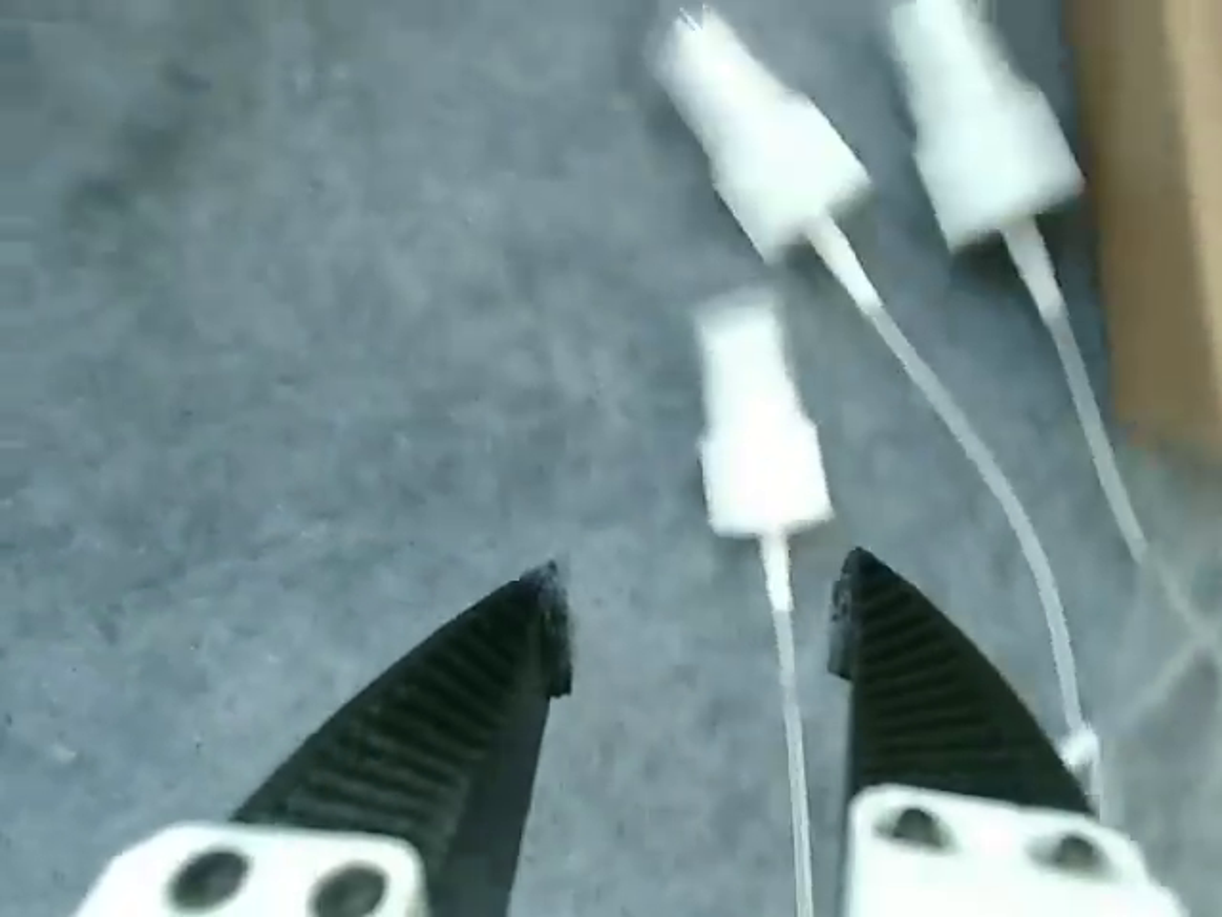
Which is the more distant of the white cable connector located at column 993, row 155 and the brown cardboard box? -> The white cable connector.
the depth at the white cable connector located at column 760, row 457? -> ~15.4 centimetres.
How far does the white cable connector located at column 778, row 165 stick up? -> ~2.0 centimetres.
